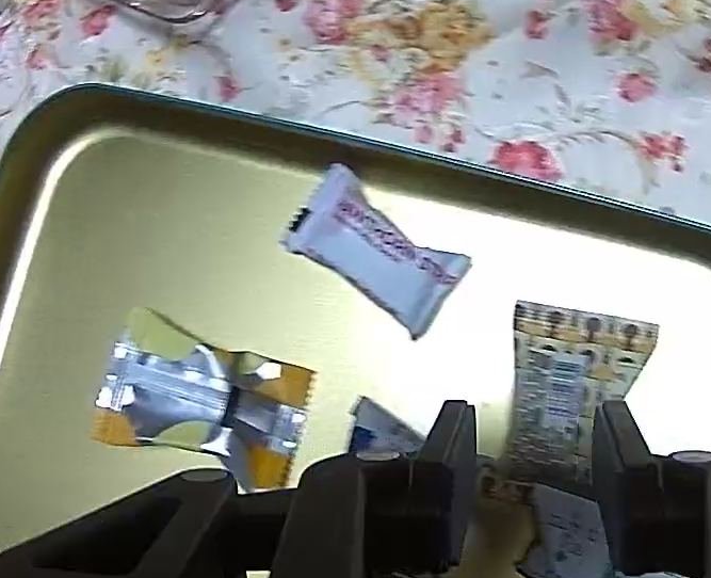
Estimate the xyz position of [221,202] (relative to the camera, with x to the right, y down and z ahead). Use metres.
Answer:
(-0.052, -0.032, 0.300)

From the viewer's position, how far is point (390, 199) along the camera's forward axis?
28.6 cm

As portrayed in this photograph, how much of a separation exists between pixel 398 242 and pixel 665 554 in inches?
7.32

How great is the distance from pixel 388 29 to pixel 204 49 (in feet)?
0.254

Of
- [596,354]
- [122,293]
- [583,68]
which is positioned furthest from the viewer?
[122,293]

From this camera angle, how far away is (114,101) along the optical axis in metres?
0.301

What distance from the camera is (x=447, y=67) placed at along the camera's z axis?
28.6 cm

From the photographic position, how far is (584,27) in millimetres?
270

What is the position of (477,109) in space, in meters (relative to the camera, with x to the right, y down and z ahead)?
(0.044, -0.066, 0.287)

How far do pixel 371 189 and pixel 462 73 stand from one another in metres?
0.055

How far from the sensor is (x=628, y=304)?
0.866 ft

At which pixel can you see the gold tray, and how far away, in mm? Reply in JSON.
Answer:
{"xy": [28, 223], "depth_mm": 312}

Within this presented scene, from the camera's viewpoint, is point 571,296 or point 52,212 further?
point 52,212

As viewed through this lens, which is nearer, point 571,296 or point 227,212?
point 571,296

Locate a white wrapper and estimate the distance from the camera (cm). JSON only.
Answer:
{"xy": [374, 252], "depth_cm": 27.4}

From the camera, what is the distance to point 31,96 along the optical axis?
32.1 cm

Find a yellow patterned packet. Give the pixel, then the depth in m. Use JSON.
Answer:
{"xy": [577, 383], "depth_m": 0.250}

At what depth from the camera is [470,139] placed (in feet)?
0.942

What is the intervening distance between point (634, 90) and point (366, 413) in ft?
0.501

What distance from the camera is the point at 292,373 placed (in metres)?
0.284
